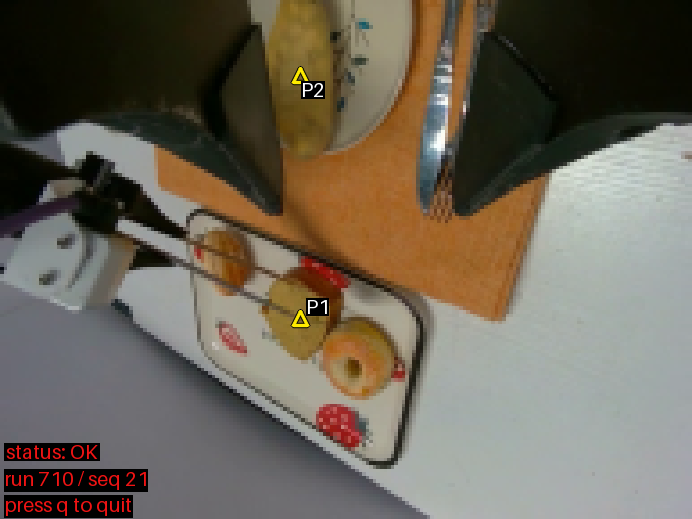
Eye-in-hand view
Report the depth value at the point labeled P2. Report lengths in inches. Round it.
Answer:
Estimated at 13 inches.
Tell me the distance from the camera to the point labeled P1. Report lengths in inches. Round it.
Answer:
It's roughly 19 inches from the lens.
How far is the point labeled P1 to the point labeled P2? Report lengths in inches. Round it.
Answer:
It's about 10 inches.
